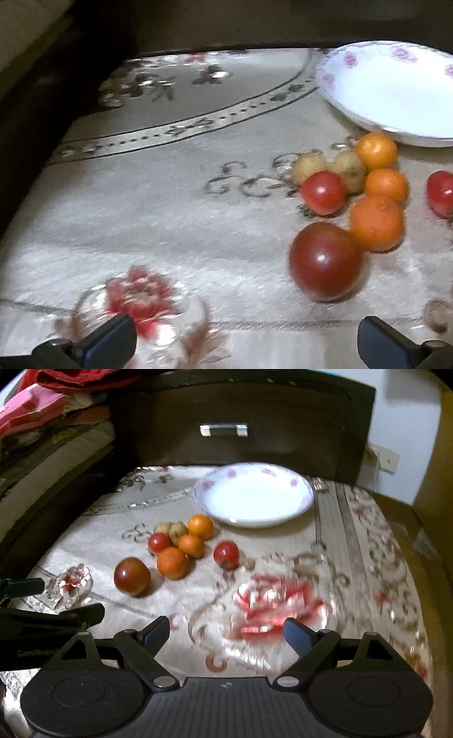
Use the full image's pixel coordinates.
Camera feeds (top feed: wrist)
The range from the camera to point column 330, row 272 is 18.4 cm.
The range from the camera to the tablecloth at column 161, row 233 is 25.2 cm.
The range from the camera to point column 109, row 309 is 21.0 cm.
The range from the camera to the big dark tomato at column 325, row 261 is 18.5 cm.
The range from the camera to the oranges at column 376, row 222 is 21.2 cm.
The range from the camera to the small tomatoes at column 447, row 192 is 22.7 cm.
